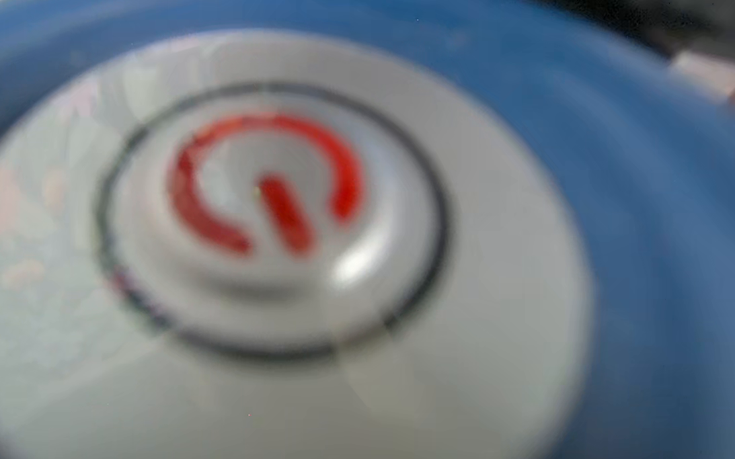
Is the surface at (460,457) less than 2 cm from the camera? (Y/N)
N.

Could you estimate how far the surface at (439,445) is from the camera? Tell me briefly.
Around 4.1 cm.

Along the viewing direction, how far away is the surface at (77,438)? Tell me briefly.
Looks like 3.5 cm.

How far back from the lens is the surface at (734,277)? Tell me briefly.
Depth: 5.3 cm.

